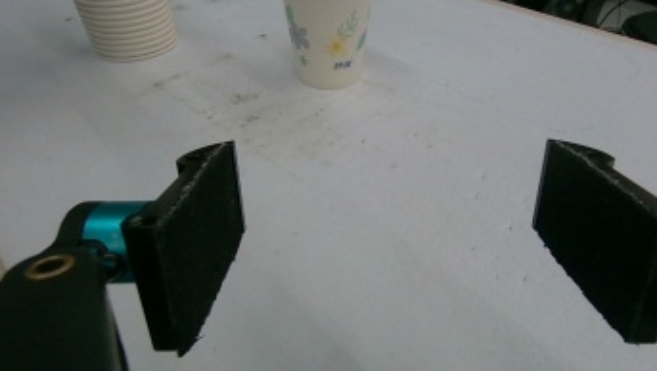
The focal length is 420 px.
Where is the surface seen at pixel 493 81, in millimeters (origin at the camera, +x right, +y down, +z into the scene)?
(138, -88, 340)

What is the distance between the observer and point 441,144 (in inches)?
10.94

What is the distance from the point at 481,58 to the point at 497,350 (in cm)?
28.0

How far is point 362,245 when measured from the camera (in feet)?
0.71

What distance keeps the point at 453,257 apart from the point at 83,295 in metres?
0.18

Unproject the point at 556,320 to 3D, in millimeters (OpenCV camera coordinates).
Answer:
(104, 61, 181)

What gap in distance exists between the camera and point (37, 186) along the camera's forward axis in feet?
0.84

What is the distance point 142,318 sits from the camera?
0.625 feet

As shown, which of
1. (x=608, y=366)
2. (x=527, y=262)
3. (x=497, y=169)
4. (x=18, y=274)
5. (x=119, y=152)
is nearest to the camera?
(x=18, y=274)

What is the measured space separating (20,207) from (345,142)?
19.3 cm

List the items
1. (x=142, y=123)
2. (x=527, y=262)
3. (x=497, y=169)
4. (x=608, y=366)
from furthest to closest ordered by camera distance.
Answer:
(x=142, y=123)
(x=497, y=169)
(x=527, y=262)
(x=608, y=366)

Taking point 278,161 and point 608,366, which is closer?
point 608,366

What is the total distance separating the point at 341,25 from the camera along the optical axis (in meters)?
0.30

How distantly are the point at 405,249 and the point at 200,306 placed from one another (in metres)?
0.14

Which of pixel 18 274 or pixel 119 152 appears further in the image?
pixel 119 152

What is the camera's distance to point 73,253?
7.3 cm

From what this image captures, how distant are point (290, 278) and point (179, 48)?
0.28 metres

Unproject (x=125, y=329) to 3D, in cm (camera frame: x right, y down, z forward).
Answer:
(-8.8, 6.3, 18.7)

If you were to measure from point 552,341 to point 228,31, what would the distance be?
1.262 ft

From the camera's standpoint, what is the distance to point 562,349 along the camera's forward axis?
172 millimetres

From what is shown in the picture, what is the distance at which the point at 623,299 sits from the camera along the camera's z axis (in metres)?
0.08

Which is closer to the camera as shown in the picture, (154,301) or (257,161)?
(154,301)

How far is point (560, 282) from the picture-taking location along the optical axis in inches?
7.69
